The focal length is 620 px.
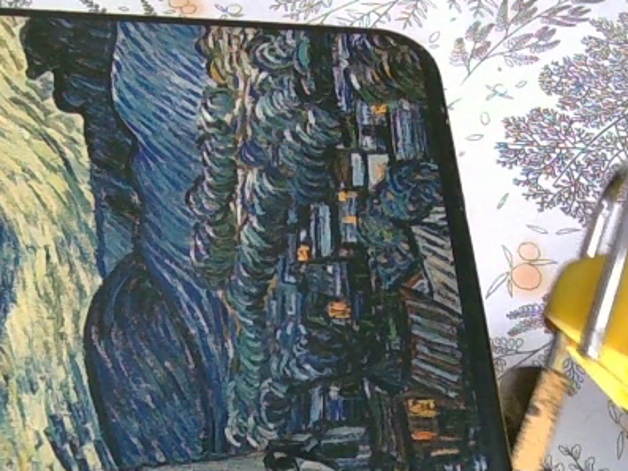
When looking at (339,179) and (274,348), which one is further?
(339,179)

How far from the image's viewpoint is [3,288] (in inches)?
4.24

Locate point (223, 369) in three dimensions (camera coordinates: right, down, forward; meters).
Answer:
(-0.015, 0.023, 0.103)

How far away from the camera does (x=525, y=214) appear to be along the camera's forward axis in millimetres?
236

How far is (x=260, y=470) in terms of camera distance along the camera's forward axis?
94 mm

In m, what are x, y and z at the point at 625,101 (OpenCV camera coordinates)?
(0.139, -0.059, 0.275)

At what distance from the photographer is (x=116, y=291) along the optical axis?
4.29 inches

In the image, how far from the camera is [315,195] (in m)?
0.12

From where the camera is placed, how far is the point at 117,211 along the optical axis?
4.65 inches

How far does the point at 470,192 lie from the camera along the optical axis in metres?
0.24

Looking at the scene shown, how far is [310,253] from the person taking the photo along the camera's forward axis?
0.12 metres

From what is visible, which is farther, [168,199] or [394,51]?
[394,51]

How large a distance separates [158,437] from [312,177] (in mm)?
59

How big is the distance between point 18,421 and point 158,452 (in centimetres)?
2.3

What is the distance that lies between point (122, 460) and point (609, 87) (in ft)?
0.88

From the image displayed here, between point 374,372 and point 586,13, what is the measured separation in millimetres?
272

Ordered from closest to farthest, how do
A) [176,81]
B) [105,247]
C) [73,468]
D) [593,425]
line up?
[73,468] → [105,247] → [176,81] → [593,425]

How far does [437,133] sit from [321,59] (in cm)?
3.2

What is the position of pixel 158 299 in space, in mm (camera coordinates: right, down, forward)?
(-27, 11, 109)

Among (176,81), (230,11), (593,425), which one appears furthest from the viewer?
(230,11)

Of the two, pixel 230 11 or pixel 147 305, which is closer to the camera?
pixel 147 305

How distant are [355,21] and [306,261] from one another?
0.20 meters

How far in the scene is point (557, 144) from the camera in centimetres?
25.8
